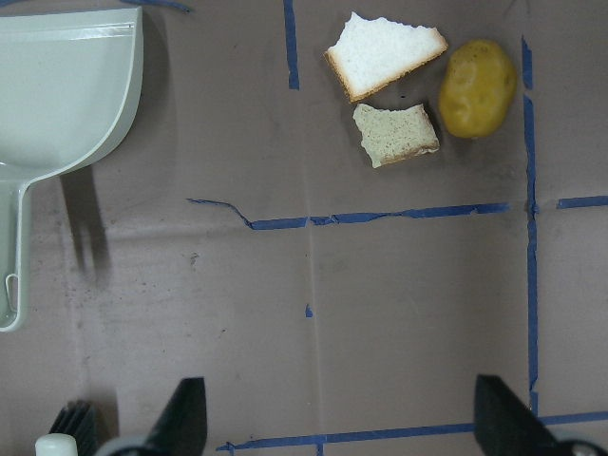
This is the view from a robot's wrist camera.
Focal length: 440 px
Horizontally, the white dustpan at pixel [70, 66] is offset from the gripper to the left.
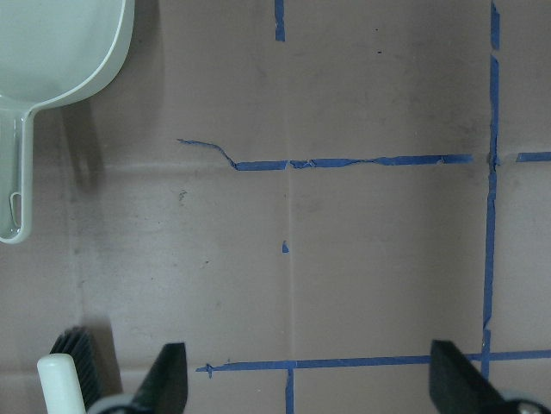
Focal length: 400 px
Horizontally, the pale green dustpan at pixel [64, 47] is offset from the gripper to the left.
